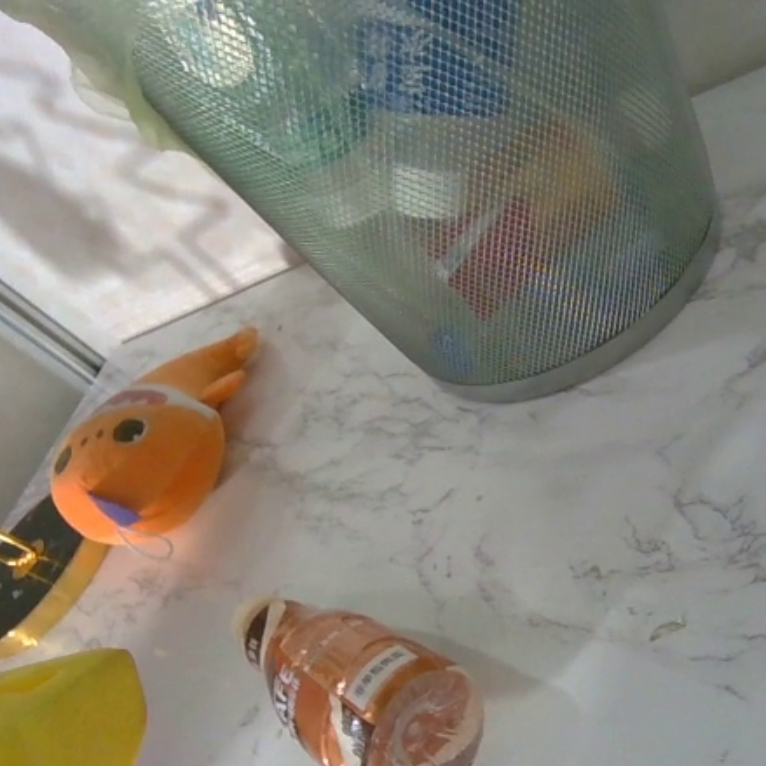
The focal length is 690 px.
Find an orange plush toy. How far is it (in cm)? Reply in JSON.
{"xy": [136, 466], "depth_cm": 44.0}
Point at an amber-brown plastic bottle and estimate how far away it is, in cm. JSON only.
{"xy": [384, 711], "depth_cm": 23.9}
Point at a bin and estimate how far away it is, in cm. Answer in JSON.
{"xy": [485, 166], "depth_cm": 27.7}
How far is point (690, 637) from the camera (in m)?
0.262
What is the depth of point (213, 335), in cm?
69.0
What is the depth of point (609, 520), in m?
0.313
